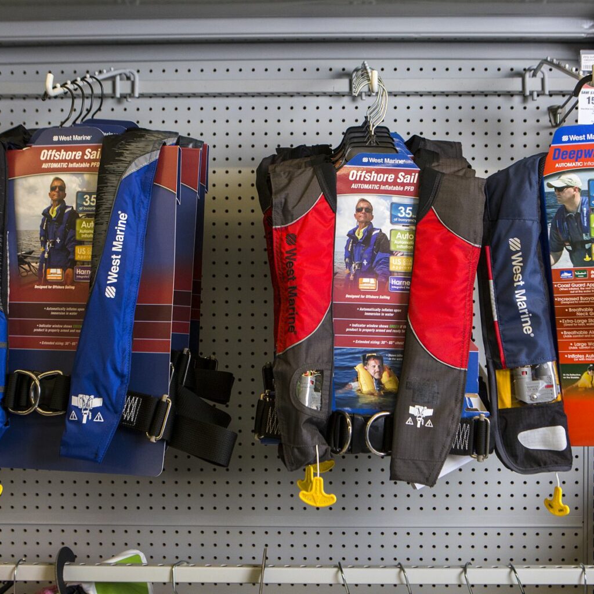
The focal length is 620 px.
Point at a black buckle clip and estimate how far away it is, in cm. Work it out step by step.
Position in the image: (37, 394)
Opposite edges: (36, 412), (39, 373)
Size in pixels = √((39 - 36)² + (412 - 373)²) = 39 px
Actual size ≈ 6.3 cm
Depth = focal length × actual size / size in pixels = 620 × 6.3 / 39 = 100.2 cm
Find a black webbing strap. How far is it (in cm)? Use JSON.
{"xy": [144, 409], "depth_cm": 101.1}
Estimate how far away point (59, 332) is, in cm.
105.2
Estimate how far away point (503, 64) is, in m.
1.277
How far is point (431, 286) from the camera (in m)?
0.981
